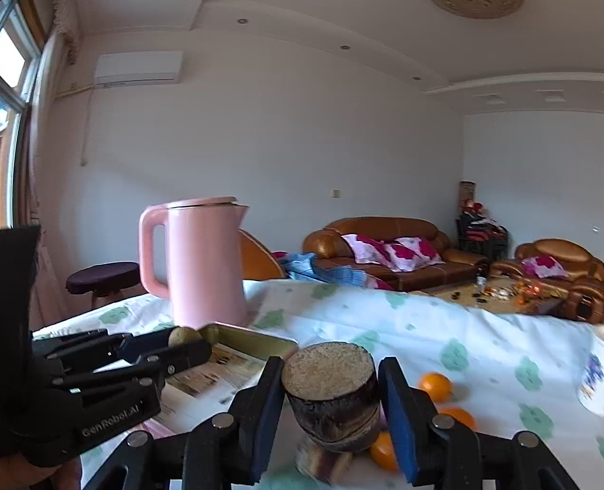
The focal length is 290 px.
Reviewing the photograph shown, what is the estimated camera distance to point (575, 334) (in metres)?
0.290

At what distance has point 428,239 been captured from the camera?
11.267 feet

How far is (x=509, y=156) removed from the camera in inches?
136.14

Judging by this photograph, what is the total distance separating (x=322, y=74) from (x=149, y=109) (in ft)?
6.032

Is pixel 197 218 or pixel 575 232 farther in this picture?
pixel 575 232

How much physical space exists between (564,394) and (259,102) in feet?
9.763

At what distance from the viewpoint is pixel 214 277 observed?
457 millimetres

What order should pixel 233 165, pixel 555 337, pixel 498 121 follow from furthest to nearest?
pixel 498 121 > pixel 233 165 > pixel 555 337

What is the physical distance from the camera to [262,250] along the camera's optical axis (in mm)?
1514

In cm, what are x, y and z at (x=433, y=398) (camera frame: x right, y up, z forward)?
(14.4, -16.6, 26.6)

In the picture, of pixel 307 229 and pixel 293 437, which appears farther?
pixel 307 229

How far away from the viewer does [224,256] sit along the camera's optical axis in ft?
1.520

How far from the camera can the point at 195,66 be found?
89.32 inches

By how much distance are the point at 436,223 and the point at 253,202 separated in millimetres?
2673

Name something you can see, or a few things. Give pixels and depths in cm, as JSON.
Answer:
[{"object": "bench", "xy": [102, 279], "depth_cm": 165.2}]

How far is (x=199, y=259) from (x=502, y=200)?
450.5 centimetres

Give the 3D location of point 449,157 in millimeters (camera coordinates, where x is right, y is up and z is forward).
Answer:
(2222, 1446, 4007)

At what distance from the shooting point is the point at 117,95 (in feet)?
6.465
